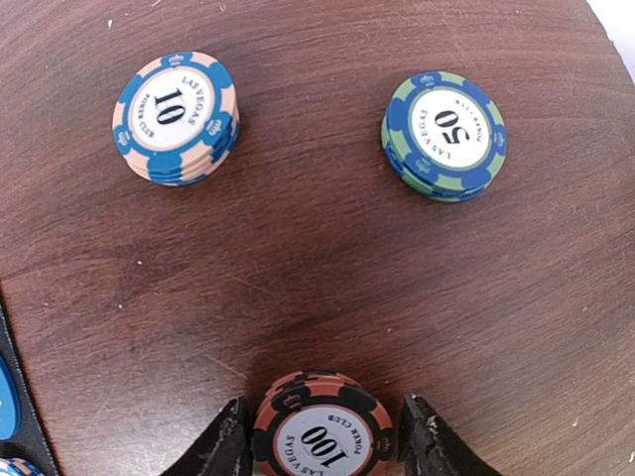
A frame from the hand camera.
Question: How much distance separates the camera from the surface at (43, 308)? In metres, please.
Answer: Around 0.095 m

Question: Estimate the real-world distance between the surface at (387, 389) and the surface at (208, 242). In metres, please.
Answer: Around 0.073 m

Question: Next, the distance between the surface at (279, 186) and the surface at (541, 276). In metres, please.
Answer: Around 0.097 m

